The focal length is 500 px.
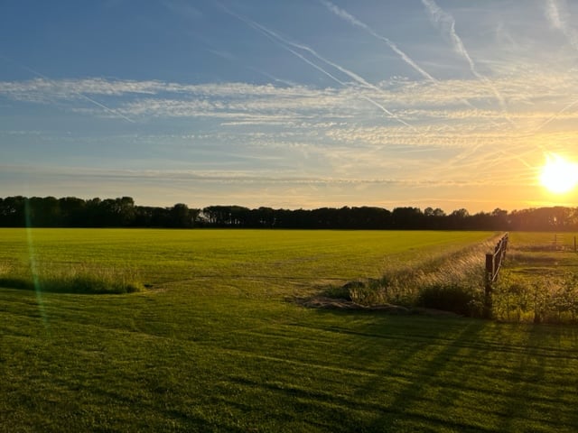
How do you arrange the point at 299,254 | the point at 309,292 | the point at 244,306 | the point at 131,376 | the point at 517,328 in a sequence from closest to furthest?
the point at 131,376
the point at 517,328
the point at 244,306
the point at 309,292
the point at 299,254

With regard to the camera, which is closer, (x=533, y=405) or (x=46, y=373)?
(x=533, y=405)

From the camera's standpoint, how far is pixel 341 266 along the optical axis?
35.9m

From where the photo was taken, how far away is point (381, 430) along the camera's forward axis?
6457 mm

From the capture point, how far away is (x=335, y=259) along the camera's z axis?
42.8m

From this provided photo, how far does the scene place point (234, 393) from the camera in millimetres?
7676

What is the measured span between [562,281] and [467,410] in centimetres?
1240

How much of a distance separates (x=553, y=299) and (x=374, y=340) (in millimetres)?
6040

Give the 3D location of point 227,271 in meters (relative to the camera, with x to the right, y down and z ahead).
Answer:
(-3.78, 3.34, 30.70)

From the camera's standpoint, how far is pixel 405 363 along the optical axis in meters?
9.33

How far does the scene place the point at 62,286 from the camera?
1995 centimetres

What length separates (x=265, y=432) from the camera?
6.44 m

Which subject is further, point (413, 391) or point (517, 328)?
point (517, 328)

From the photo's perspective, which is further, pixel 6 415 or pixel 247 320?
pixel 247 320

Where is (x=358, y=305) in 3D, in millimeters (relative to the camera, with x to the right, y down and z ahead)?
(2253, 2863, 16156)

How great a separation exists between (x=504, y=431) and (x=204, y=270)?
2611cm

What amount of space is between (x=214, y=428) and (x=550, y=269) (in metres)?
35.0

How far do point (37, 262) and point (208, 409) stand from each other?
33.5 m

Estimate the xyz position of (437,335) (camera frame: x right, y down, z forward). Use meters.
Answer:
(3.47, 2.77, 11.71)

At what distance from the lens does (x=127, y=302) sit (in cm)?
1636

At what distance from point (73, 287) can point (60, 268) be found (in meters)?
6.95

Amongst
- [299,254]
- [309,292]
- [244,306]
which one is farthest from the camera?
[299,254]

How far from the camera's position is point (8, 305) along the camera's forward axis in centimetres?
1523
